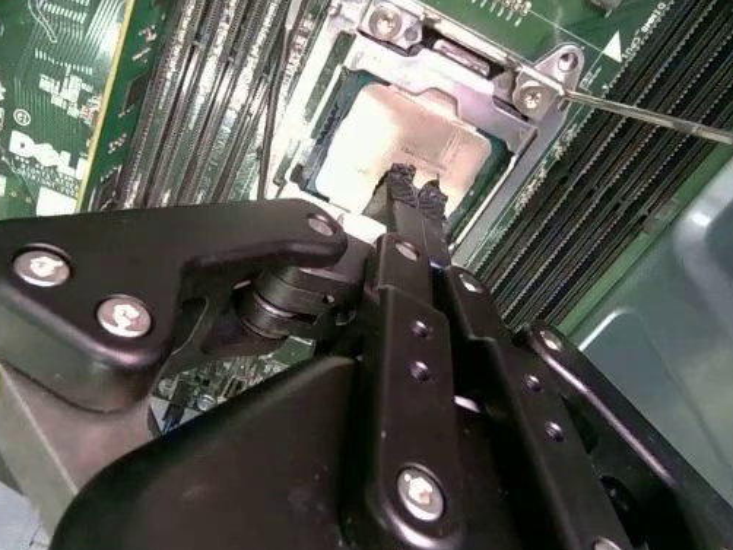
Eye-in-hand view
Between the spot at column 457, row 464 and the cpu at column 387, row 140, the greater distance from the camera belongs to the cpu at column 387, row 140.
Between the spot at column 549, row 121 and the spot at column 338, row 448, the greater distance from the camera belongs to the spot at column 549, row 121.
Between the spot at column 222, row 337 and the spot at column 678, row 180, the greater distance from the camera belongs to the spot at column 678, row 180.
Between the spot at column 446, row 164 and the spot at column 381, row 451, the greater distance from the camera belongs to the spot at column 446, row 164.
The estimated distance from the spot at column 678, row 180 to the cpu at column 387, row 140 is 0.091 meters.
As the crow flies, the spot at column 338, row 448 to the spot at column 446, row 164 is 0.116 meters.
